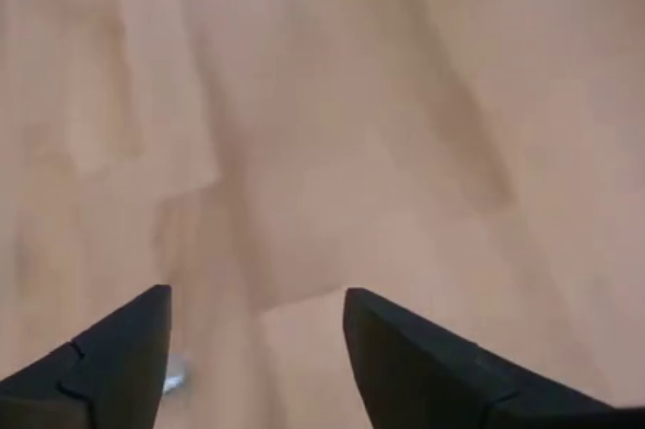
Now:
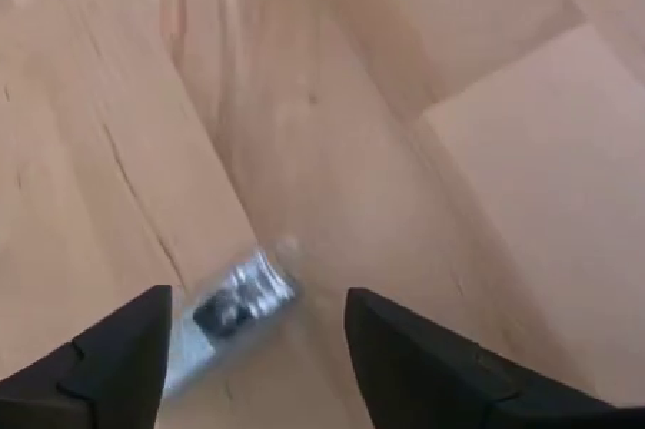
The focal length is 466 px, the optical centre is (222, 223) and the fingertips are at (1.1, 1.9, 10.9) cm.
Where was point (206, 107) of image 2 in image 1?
[164, 271]
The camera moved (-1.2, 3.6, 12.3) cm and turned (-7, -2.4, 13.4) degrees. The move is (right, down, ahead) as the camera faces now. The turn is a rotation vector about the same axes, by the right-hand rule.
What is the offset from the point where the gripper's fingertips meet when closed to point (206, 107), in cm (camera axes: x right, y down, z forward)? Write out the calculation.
Same point in image 1: (164, 271)
Lens distortion: small
With the camera's turn undone = (164, 271) rotated by (7, 2.4, -13.4) degrees = (190, 224)
Parallax in y = 224 - 107 = 117 px
Pixels from centre = 224 - 223 = 1 px
Depth = (focal length · move down - pixels from centre · move ahead) / parallax = (466 · 3.6 - 1 · 12.3) / 117 = (1677.6 - 12.3) / 117 = 1665.3 / 117 = 14.2 cm
Right of the camera = (x - centre x) · depth / focal length = (206 - 222) · 14.2 / 466 = -0.5 cm
Down from the camera = (y - centre y) · depth / focal length = (107 - 223) · 14.2 / 466 = -3.5 cm
From the fingertips = (right, down, depth) - fingertips = (-0.5, -3.5, 14.2) - (1.1, 1.9, 10.9) = (-1.6, -5.4, 3.3) cm
Would closing now pinch that exact spot? no
